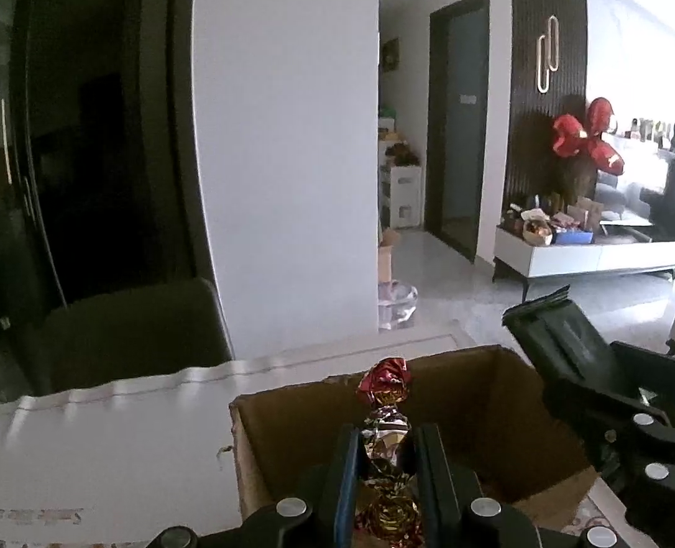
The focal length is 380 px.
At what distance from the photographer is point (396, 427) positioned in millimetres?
112

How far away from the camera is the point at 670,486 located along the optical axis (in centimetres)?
5.5

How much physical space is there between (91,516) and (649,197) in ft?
12.479

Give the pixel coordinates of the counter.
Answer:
(49,475)

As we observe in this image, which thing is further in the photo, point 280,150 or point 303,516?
point 280,150

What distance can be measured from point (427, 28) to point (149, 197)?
2.851m

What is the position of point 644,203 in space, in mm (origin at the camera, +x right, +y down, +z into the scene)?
(2565, -743, 2475)

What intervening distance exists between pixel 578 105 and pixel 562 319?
2744 millimetres

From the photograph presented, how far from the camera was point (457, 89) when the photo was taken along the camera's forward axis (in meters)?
2.780

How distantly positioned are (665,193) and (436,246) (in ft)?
7.425

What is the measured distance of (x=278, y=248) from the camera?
1.322 metres

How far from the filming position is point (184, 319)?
594 mm

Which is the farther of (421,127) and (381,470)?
(421,127)

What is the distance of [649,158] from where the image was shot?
2.285 meters

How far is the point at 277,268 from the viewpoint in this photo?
4.418 ft

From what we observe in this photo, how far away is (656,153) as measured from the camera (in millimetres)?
2271

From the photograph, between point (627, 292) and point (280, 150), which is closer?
point (280, 150)

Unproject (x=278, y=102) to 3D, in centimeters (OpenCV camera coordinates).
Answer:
(-19.8, -55.2, 113.0)
